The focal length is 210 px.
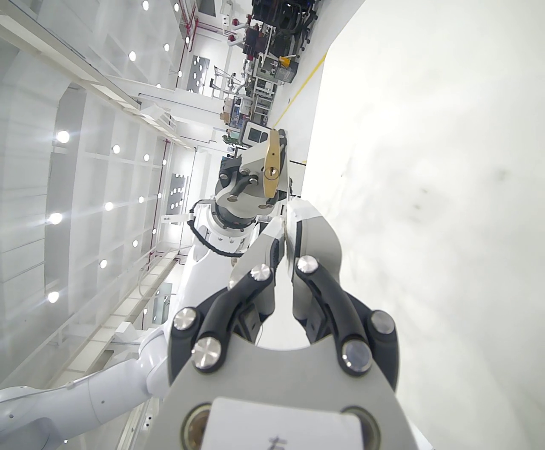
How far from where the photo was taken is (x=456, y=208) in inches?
6.83

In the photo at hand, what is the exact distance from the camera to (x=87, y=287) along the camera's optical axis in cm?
378.6

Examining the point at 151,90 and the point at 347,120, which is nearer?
the point at 347,120

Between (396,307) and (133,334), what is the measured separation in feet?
18.67

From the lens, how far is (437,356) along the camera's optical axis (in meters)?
0.17

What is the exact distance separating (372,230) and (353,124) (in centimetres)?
19.9

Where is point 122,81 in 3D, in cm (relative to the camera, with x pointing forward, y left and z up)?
(341.4, 278.5, 237.4)

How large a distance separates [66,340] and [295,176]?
5.03 m

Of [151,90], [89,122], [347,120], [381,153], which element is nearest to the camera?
[381,153]

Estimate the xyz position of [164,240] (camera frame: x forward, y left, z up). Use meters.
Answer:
(5.990, 3.364, -0.839)

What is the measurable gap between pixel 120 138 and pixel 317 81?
414.0 cm

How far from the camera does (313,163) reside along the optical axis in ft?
1.65

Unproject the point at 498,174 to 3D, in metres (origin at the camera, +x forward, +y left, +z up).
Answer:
(0.145, -0.170, 0.029)

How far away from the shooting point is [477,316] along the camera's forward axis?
0.14m

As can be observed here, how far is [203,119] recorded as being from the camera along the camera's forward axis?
4.37 meters

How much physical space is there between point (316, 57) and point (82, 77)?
3414 millimetres

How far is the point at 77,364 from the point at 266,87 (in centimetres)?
689.2

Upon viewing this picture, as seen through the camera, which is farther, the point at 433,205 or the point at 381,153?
the point at 381,153

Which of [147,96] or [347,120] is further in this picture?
[147,96]

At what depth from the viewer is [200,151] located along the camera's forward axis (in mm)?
5825

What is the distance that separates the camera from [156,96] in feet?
13.04

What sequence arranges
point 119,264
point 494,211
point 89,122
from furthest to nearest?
1. point 119,264
2. point 89,122
3. point 494,211

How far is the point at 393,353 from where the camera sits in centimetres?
6.0
